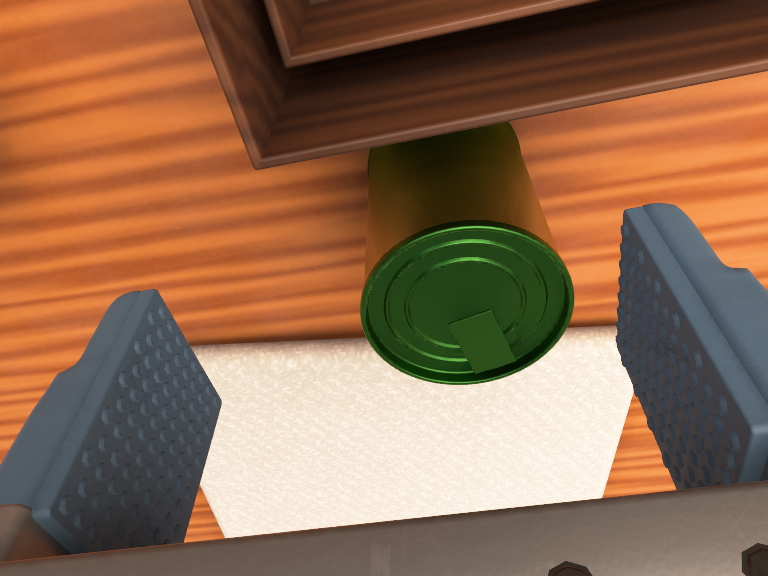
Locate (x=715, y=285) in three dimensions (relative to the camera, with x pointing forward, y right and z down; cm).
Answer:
(9.1, 5.1, 0.0)

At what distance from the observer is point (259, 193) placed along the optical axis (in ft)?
0.821

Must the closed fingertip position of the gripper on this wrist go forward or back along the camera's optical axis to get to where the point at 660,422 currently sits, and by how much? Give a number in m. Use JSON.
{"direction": "back", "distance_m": 0.023}

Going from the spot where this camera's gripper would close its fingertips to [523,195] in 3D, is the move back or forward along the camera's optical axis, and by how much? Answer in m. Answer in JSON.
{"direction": "forward", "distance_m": 0.046}

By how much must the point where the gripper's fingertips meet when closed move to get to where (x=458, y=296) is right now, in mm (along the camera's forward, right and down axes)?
(42, 19, -4)

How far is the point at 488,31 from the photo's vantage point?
174 mm

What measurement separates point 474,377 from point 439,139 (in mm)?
78

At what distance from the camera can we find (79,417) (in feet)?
0.327

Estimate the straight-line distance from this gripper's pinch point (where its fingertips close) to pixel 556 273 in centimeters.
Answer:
6.0

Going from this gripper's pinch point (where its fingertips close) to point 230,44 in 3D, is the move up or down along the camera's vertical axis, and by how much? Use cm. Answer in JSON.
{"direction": "up", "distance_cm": 6.0}

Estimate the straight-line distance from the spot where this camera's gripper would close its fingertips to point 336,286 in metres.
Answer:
0.153

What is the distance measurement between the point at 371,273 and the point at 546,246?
1.87 inches

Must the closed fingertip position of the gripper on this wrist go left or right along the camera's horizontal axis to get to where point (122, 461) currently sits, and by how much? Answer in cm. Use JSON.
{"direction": "left", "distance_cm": 4.8}

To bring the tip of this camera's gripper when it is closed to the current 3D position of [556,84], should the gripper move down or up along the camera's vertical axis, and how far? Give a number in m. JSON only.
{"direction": "up", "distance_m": 0.053}

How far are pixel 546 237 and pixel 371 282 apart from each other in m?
0.050

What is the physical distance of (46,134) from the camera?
9.20 inches

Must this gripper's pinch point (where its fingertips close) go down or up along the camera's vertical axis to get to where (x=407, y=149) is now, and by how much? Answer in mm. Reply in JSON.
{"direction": "up", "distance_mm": 53}

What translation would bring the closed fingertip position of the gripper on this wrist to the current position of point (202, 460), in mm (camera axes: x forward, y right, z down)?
(1, -43, 32)

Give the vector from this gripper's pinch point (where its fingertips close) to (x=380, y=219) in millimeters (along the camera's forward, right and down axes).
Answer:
(50, -4, -27)

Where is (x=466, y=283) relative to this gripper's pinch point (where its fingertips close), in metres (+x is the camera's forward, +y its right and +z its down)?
(0.039, 0.021, -0.008)
